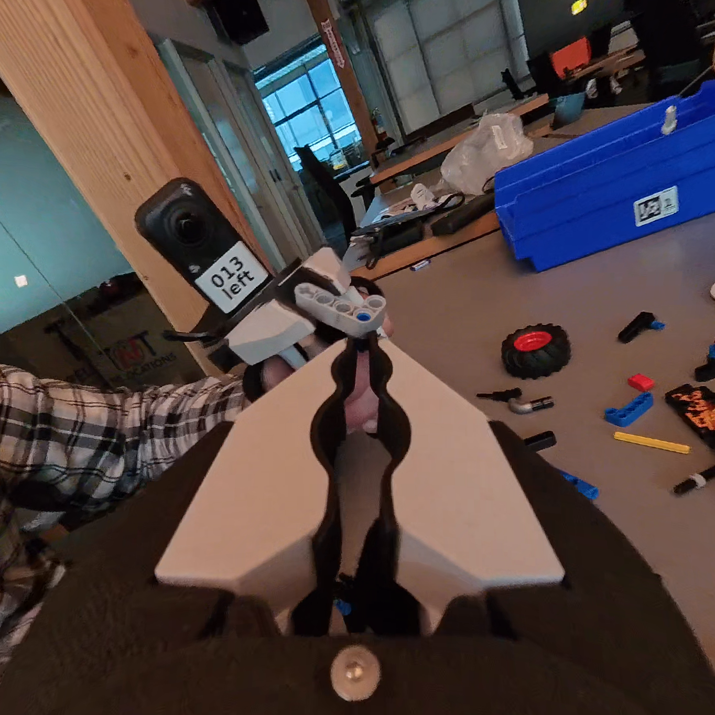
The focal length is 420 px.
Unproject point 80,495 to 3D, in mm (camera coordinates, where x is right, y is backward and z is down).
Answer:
(-258, -390, 130)

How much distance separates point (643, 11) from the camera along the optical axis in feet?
6.812

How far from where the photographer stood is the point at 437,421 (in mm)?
94

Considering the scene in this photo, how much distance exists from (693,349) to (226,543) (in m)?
0.364

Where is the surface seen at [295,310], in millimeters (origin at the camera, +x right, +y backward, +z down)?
(-22, -152, -16)

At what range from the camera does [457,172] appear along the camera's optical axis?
0.952 m

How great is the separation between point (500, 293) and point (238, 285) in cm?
36.3

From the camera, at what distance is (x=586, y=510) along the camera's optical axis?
7.3 cm

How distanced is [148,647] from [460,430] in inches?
2.61

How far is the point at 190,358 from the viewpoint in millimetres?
2896

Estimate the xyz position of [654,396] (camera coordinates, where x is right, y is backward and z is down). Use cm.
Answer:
(20.5, -28.7, 2.7)

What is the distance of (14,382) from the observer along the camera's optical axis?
1.220ft

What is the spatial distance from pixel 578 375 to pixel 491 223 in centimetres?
49.8

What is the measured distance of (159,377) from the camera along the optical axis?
2.980 metres

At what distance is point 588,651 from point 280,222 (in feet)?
17.525

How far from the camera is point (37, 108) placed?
665 mm

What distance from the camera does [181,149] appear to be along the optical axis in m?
0.726

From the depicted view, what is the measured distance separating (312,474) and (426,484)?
0.022 meters
